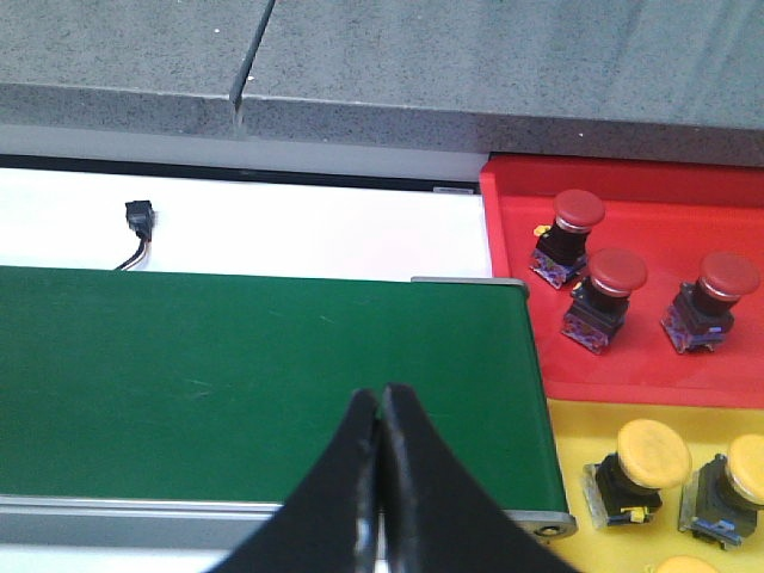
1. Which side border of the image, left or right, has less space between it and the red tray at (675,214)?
right
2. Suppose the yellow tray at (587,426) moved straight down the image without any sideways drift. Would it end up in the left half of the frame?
no
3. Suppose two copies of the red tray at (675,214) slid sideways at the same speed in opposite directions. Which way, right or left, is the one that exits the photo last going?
left
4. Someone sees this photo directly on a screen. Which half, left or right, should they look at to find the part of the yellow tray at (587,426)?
right
